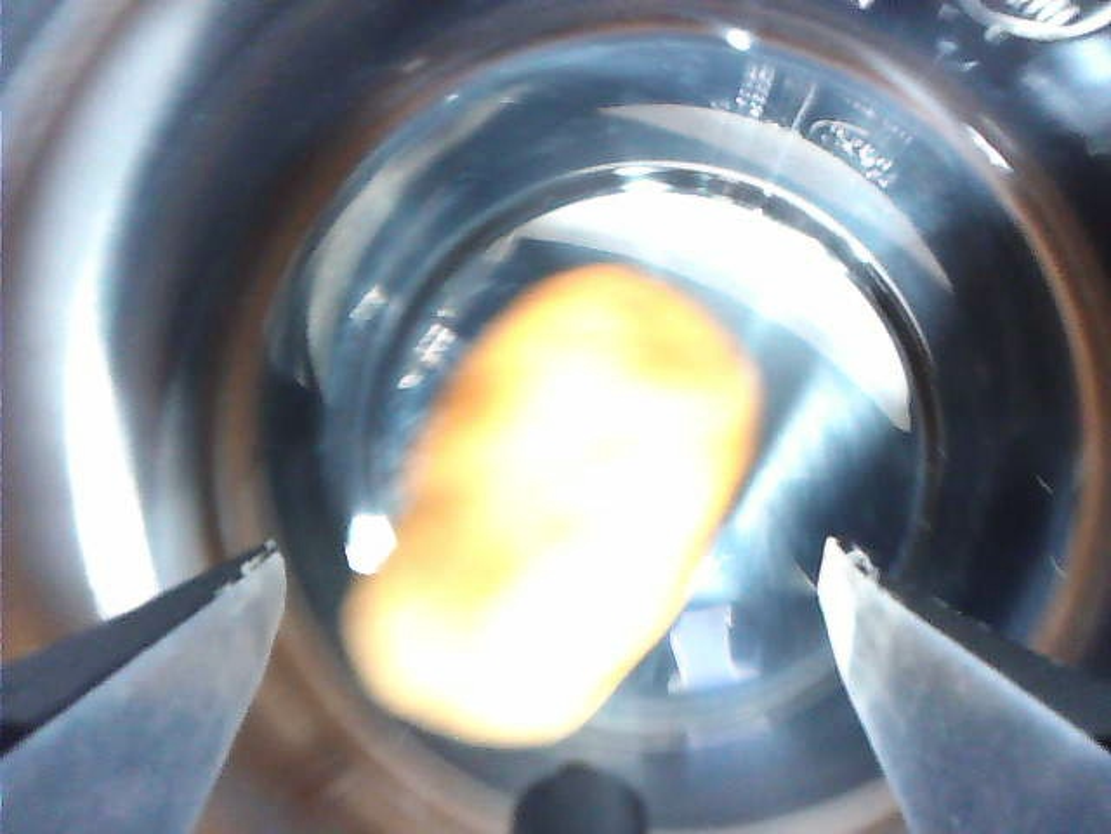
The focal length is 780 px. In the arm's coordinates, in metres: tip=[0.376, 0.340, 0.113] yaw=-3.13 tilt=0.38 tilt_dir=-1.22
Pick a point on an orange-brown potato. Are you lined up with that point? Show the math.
Orange-brown potato: pixel (565, 496)
Where the gripper would land: (586, 537)
Error right in the picture ~ -0.005 m
Error up in the picture ~ 0.008 m
Picture right, in the arm's axes = (cos(yaw), sin(yaw)) = (cos(-3.13), sin(-3.13)) = (-1.000, -0.012)
Picture up, in the arm's axes = (-sin(yaw), cos(yaw)) = (0.012, -1.000)
Move = error right * picture right + error up * picture up = -0.005 * (-1.000, -0.012) + 0.008 * (0.012, -1.000) = (0.005, -0.008) m
Goal = tip + move = (0.376, 0.340) + (0.005, -0.008) = (0.381, 0.332) m
Length of the move = sqrt(0.005**2 + (-0.008)**2) = 0.009 m
Lined up (within 0.02 m)? 0.009 < 0.02, so yes
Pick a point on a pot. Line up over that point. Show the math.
Pot: pixel (176, 261)
Where the gripper would land: (586, 537)
Error right in the picture ~ -0.082 m
Error up in the picture ~ 0.055 m
Picture right, in the arm's axes = (cos(yaw), sin(yaw)) = (cos(-3.13), sin(-3.13)) = (-1.000, -0.012)
Picture up, in the arm's axes = (-sin(yaw), cos(yaw)) = (0.012, -1.000)
Move = error right * picture right + error up * picture up = -0.082 * (-1.000, -0.012) + 0.055 * (0.012, -1.000) = (0.083, -0.054) m
Goal = tip + move = (0.376, 0.340) + (0.083, -0.054) = (0.459, 0.286) m
Length of the move = sqrt(0.083**2 + (-0.054)**2) = 0.099 m
Lined up to begin with (within 0.02 m)? 0.099 >= 0.02, so no
